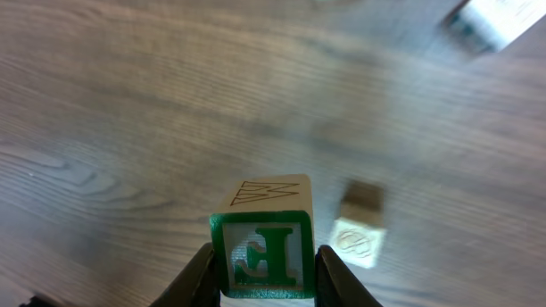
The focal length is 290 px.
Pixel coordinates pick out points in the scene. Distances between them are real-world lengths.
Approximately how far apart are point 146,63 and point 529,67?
266mm

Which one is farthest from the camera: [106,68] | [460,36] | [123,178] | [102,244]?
[102,244]

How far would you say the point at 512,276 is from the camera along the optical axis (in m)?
0.19

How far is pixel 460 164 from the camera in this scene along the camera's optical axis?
18.9 cm

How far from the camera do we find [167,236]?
279mm

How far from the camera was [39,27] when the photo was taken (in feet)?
0.89

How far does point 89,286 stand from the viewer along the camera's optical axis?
1.091 feet

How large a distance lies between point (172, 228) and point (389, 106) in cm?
21.7

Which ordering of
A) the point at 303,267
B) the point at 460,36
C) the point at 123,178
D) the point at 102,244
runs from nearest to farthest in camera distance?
the point at 303,267 < the point at 460,36 < the point at 123,178 < the point at 102,244

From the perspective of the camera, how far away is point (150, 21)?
0.766 feet

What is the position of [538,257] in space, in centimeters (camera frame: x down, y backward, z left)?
(6.7, -18.7, -17.0)

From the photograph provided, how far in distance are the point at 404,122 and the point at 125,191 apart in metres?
0.26

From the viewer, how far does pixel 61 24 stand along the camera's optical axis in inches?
10.28

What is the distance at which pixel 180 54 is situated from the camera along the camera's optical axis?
0.23m

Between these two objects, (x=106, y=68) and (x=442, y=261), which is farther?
(x=106, y=68)

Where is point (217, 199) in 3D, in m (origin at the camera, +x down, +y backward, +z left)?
(0.040, -0.251, 0.049)

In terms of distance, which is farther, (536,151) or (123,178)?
(123,178)

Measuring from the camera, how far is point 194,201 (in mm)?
260

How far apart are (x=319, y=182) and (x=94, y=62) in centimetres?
22.8

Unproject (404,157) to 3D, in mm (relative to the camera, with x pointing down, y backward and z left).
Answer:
(3, -198, -90)

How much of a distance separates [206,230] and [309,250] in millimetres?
199

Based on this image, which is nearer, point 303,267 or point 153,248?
point 303,267

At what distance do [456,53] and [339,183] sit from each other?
11.0 centimetres
